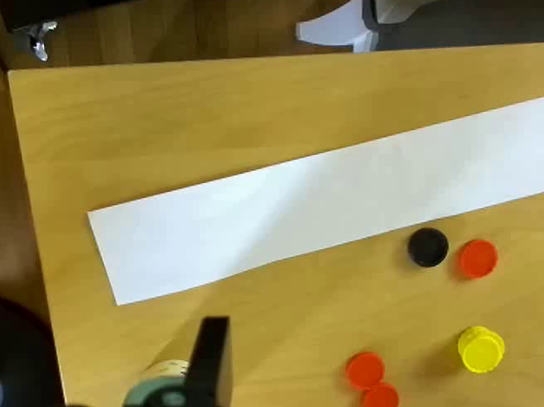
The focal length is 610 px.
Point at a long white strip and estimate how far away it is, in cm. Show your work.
Position in the image: (394, 177)
Edge pixels: (447, 121), (470, 211)
Span in pixels = sqrt((470 - 447)^2 + (211 - 121)^2) = 93 px
Real span: about 7.4 cm
Distance from the camera = focal length * real span / span in pixels = 610 * 7.4 / 93 = 48.5 cm
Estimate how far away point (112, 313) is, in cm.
45.8
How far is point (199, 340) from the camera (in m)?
0.14
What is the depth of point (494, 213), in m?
0.49
